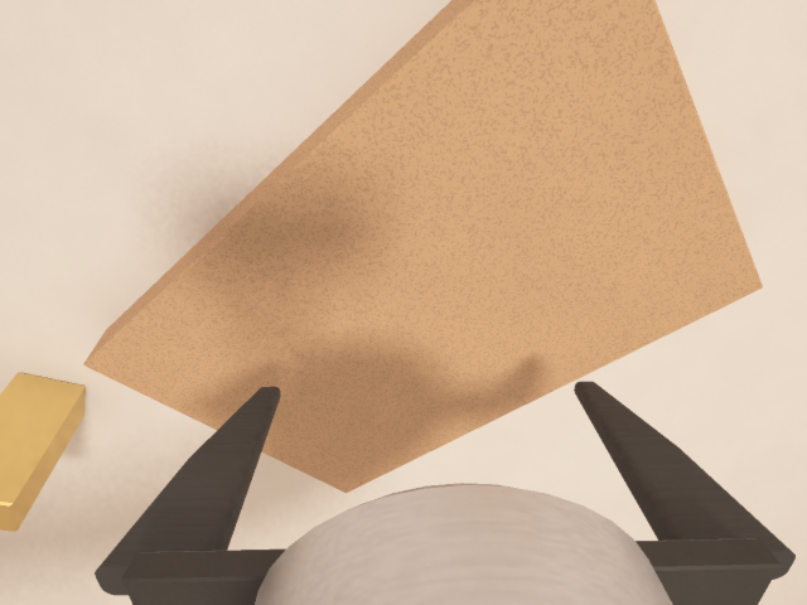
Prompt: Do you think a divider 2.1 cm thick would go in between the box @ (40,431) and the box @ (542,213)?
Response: yes

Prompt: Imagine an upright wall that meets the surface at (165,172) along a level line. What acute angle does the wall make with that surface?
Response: about 90 deg

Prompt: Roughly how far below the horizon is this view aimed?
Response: about 50 deg

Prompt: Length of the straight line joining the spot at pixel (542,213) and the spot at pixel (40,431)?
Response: about 21.0 cm

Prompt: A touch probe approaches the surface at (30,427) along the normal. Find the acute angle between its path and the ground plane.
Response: about 0 deg

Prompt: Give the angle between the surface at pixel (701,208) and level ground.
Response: about 0 deg

